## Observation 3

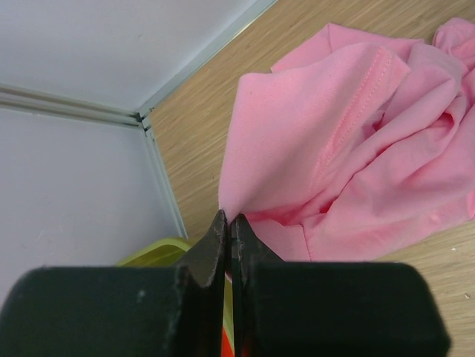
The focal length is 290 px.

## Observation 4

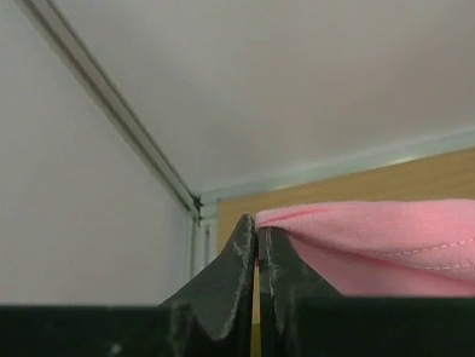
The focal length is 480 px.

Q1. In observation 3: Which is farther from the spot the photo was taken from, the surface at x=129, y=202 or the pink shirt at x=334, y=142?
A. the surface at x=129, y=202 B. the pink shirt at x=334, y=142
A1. A

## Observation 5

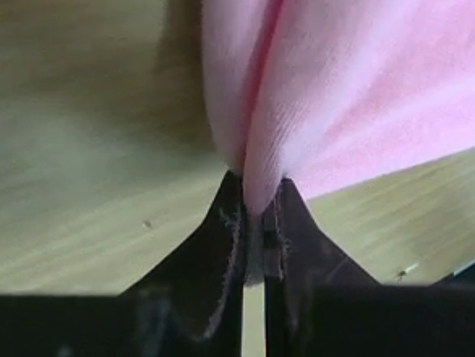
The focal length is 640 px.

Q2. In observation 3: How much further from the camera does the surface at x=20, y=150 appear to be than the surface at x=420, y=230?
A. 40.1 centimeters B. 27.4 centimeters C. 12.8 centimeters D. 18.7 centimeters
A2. D

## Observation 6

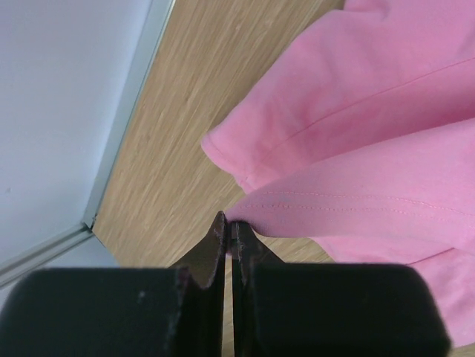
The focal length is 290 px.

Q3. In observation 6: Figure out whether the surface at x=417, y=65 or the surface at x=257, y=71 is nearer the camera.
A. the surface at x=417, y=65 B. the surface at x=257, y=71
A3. A

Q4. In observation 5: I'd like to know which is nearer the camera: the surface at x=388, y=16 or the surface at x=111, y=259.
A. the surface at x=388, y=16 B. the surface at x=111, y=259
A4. A

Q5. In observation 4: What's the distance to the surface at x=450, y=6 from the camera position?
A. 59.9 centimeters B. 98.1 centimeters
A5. A

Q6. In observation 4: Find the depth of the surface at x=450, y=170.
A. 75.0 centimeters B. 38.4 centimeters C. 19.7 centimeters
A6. A

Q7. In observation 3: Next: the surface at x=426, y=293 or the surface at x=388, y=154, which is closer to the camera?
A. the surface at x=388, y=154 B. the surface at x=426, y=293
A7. B

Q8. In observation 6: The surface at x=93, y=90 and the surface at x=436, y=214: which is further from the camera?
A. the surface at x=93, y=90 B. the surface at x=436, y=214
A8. A

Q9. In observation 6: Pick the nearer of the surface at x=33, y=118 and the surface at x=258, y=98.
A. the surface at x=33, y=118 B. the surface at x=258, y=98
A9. B

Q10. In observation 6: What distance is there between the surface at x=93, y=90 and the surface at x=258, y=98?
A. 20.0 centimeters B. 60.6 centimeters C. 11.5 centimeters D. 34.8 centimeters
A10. A

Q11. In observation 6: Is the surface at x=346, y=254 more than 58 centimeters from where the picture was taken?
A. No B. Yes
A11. A

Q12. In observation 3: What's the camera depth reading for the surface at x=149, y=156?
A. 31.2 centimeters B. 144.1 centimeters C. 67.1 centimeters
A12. C

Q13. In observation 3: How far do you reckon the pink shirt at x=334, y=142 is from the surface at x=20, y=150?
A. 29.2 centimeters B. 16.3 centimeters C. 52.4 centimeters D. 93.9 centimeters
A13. C

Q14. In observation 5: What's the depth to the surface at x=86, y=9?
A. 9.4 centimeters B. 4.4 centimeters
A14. A

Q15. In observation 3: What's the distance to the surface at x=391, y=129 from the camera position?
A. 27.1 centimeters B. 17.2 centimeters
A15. A

